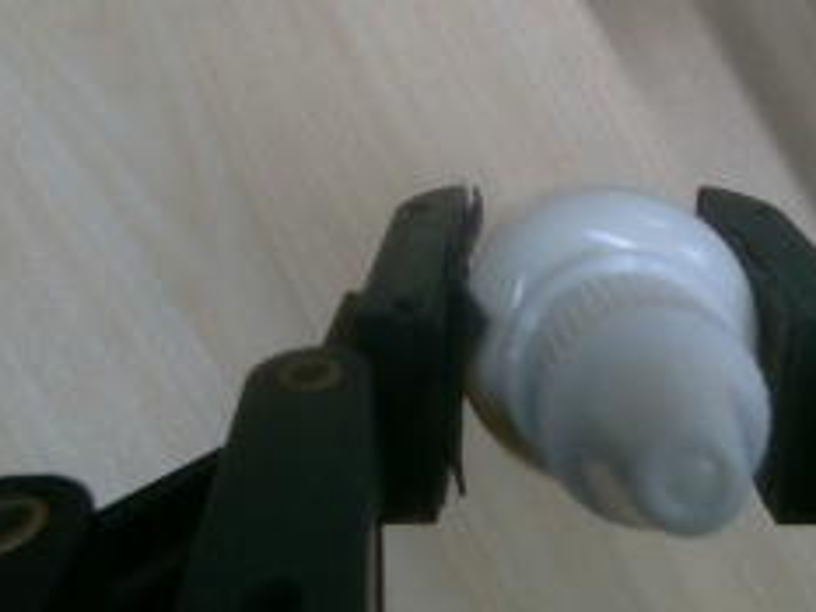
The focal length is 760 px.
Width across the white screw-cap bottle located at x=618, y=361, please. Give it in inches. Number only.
1.2

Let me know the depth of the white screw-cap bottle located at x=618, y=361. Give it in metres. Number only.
0.069

